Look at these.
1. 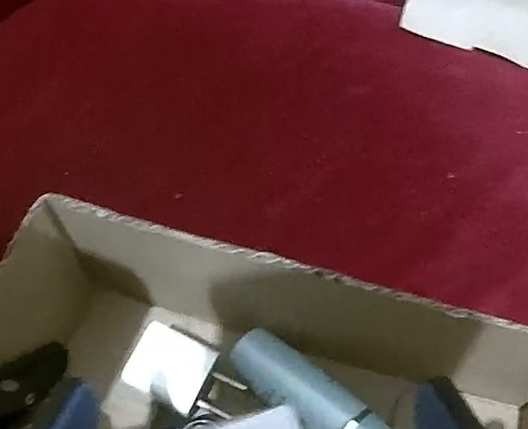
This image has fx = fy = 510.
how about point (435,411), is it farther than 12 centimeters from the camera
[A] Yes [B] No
B
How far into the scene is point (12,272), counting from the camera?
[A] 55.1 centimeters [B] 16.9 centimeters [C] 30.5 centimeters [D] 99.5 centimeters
B
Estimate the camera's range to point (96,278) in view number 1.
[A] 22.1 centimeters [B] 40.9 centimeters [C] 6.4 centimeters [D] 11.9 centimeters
A
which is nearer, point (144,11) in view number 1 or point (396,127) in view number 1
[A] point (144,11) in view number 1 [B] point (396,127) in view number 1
B
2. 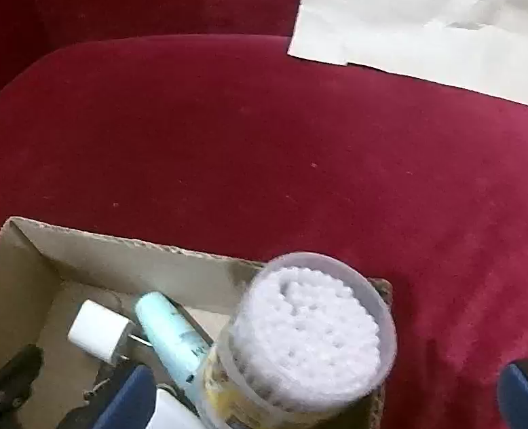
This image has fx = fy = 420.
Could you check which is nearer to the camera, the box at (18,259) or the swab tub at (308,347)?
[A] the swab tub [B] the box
A
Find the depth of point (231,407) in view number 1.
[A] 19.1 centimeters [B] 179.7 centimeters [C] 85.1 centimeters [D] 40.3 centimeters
A
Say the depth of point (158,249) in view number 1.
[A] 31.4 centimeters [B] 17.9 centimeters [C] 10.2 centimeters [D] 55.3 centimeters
B
